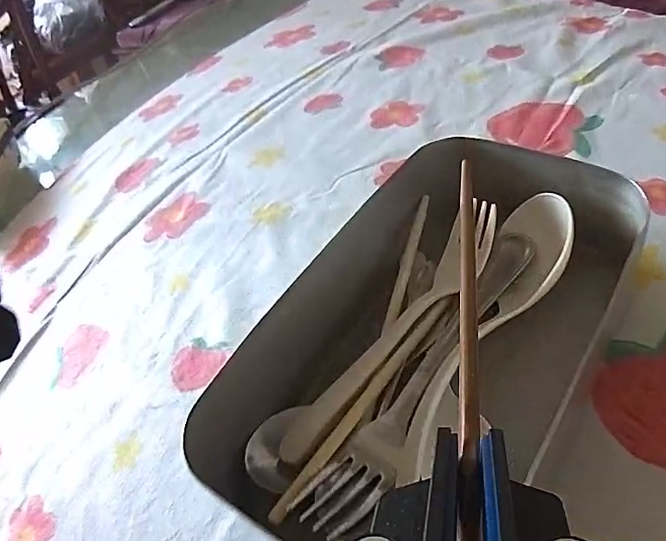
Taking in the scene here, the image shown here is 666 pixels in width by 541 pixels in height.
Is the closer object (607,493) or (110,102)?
(607,493)

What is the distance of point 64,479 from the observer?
25.4 centimetres

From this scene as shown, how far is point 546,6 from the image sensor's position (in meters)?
0.525

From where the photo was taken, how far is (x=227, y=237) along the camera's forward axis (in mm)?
352

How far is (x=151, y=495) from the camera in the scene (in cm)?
23.3

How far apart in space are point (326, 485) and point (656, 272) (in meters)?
0.194

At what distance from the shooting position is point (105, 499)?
0.782 ft

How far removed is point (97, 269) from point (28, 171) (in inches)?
12.71

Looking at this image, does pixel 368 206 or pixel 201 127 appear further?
pixel 201 127

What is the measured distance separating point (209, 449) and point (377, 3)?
0.616 meters

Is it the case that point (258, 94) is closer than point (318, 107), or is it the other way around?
point (318, 107)

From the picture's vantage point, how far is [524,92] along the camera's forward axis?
1.286 ft

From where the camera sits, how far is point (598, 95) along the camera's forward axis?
36.7 centimetres

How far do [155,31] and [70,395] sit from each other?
4.252ft

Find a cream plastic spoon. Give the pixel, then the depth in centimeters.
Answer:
(541, 243), 24.1 centimeters

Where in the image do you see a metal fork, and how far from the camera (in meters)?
[342, 485], 0.193 meters

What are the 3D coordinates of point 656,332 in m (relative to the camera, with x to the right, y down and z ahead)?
(0.150, 0.028, 0.214)

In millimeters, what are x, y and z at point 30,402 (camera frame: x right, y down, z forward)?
(-204, 77, 303)

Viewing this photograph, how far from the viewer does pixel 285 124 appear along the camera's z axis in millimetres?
444

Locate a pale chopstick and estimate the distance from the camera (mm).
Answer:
[406, 270], 256 mm

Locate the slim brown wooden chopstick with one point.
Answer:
[466, 321]
